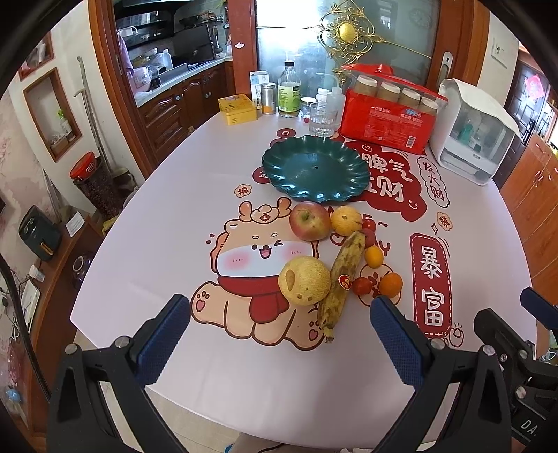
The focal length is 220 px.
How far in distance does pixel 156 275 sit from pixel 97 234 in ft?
3.83

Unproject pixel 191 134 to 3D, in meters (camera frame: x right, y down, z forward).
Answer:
(-0.276, -0.328, 0.595)

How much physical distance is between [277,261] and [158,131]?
4.628ft

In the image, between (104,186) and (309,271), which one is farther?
(104,186)

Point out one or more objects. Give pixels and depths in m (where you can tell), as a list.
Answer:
- empty dark green scalloped plate (315, 172): 0.457 m
- red apple (309, 221): 0.324 m
- small yellow fruit (346, 219): 0.333 m
- white appliance (470, 146)
- kumquat (374, 257): 0.317 m
- glass (322, 120)

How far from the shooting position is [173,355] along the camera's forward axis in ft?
0.84

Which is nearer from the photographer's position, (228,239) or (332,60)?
(228,239)

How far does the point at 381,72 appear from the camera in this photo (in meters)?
0.40

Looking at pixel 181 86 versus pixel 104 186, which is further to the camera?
pixel 181 86

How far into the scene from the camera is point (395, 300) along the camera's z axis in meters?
0.30

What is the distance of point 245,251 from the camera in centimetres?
35.4

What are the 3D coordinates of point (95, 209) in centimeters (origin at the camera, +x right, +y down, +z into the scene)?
(-122.4, -18.1, 104.0)

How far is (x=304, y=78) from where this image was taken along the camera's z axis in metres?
0.59

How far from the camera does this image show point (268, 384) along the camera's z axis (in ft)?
0.78

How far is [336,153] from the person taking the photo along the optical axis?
0.49m

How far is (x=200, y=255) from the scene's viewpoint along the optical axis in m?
0.35

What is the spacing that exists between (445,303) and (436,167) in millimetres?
446

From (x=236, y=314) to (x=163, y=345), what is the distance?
0.23 m
